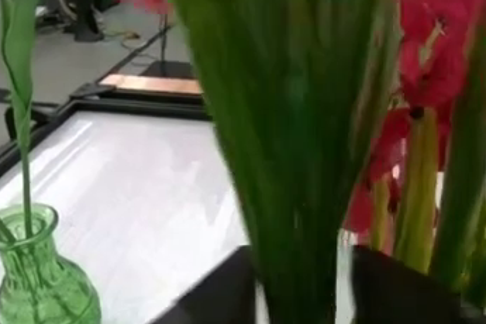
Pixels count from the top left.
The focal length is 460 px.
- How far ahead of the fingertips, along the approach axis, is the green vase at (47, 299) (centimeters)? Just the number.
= 18.2
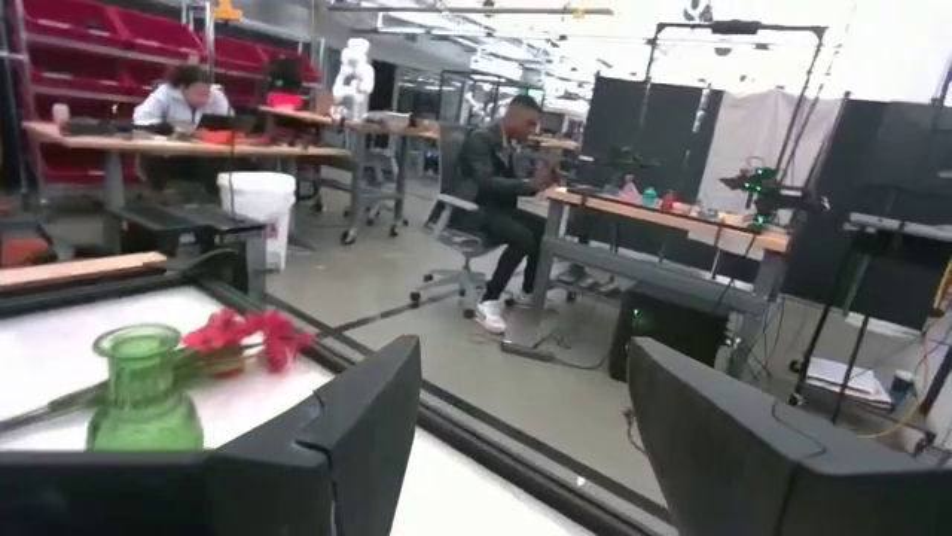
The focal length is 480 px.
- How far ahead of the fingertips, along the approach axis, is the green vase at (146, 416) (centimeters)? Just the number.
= 17.7
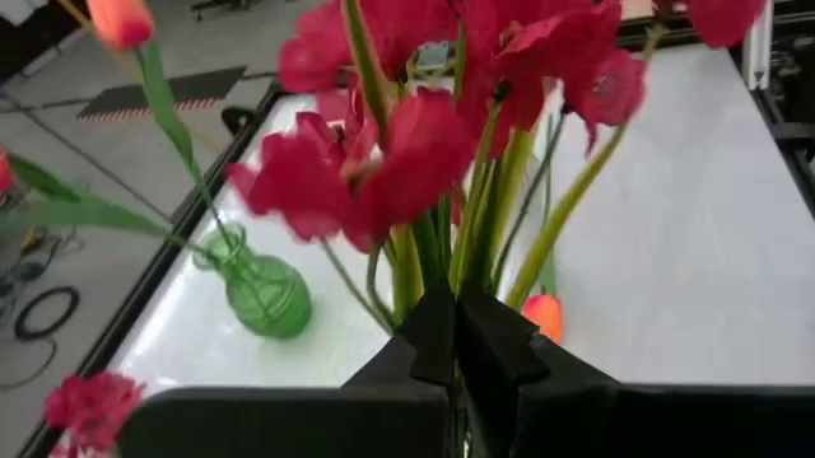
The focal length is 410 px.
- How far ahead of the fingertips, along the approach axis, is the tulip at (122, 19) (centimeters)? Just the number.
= 19.0
